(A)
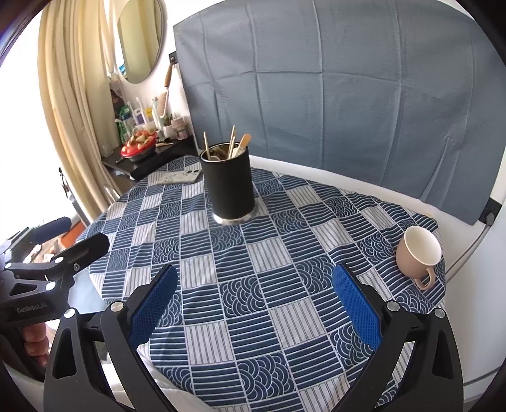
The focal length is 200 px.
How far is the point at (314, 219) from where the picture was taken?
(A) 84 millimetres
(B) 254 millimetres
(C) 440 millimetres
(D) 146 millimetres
C
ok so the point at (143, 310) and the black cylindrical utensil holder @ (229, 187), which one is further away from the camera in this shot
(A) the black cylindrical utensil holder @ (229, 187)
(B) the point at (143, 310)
A
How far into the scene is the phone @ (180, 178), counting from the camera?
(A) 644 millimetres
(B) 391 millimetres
A
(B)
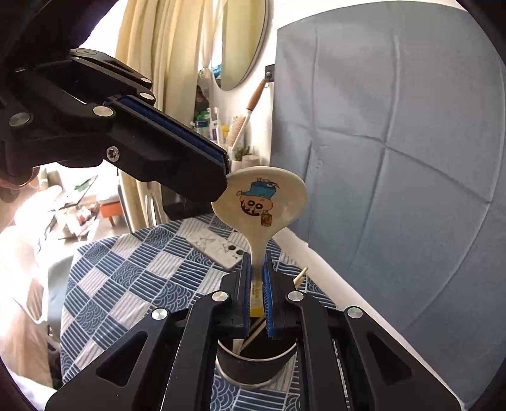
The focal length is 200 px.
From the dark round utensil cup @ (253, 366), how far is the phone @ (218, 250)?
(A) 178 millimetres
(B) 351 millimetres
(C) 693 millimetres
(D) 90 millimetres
B
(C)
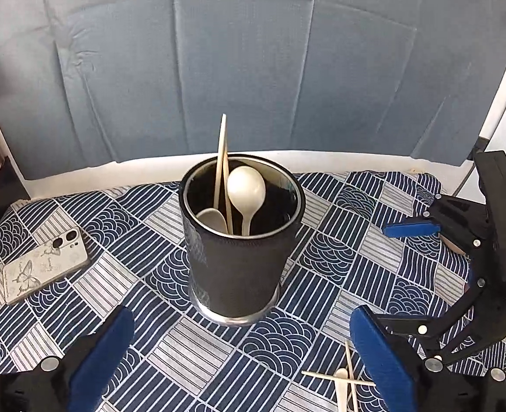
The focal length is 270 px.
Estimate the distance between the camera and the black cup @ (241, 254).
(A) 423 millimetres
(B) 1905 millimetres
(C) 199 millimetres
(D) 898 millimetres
C
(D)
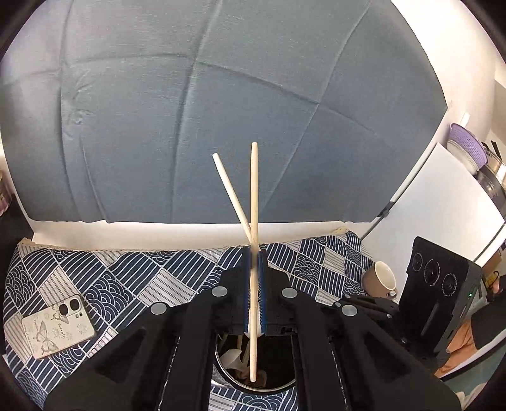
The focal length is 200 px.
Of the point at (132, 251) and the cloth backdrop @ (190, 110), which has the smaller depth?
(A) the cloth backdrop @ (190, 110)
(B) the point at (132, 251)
A
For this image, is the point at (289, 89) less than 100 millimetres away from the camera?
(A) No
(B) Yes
A
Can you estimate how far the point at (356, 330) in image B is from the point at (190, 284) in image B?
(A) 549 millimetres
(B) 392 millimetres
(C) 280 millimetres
B
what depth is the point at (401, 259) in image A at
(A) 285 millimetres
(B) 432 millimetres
A
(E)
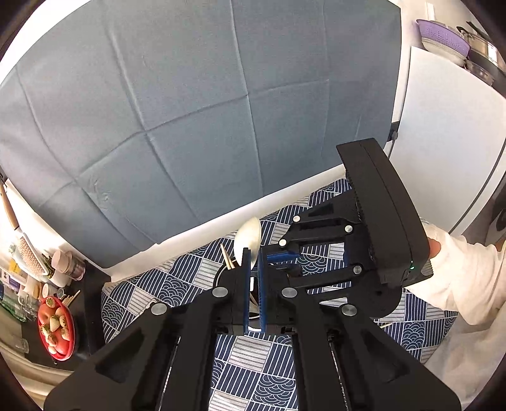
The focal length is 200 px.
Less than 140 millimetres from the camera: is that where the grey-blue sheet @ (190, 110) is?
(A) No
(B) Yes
A
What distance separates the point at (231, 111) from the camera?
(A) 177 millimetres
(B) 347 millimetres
B
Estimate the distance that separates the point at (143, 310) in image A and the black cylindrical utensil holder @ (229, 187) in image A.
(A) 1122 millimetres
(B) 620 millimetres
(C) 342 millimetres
C
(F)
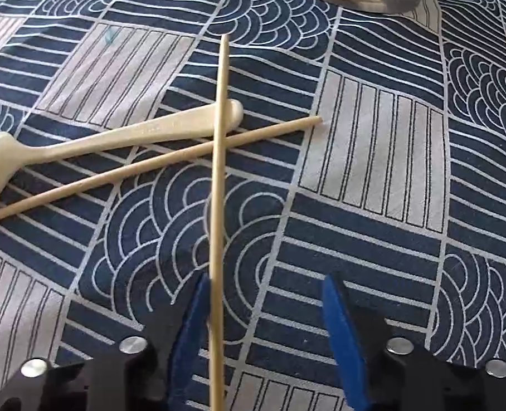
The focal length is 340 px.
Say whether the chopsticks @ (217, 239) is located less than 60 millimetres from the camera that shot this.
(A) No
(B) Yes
A
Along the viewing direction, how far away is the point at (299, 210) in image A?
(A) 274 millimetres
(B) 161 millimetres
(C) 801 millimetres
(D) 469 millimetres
D
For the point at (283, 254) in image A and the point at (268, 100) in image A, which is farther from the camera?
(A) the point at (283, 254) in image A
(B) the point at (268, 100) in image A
B
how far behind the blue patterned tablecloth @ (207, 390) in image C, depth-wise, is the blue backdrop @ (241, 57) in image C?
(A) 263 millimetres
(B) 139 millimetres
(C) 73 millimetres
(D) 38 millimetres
B
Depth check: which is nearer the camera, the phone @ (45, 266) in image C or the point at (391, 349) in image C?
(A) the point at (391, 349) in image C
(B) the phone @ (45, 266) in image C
A
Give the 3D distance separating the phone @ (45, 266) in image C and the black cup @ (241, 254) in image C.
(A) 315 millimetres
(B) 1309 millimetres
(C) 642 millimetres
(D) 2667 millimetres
A
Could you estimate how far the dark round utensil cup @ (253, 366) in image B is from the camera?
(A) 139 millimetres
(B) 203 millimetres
A
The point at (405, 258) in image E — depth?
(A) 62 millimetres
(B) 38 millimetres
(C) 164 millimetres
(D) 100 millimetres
A
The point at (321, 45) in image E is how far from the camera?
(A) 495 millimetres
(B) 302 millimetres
B
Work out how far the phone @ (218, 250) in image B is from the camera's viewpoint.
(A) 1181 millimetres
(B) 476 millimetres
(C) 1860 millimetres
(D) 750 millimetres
B
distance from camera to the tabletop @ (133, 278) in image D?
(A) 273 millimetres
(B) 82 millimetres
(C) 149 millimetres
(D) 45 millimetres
A
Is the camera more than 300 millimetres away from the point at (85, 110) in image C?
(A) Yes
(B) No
A
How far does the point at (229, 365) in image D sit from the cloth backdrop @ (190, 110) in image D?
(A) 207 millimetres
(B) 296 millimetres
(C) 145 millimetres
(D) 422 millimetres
B
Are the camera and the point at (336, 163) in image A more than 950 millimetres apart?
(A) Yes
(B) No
B
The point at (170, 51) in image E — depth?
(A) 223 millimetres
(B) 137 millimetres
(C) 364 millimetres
A
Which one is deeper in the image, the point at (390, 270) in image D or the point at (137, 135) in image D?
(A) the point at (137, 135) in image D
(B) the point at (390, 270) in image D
B
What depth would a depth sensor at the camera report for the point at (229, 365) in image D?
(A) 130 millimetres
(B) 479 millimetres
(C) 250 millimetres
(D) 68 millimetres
A
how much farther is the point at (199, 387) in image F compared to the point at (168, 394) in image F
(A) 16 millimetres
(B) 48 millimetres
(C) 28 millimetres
B
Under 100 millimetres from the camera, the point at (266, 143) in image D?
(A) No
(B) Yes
A
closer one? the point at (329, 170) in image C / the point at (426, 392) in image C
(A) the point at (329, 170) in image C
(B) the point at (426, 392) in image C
B
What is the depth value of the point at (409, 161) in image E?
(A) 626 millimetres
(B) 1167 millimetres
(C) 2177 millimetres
A
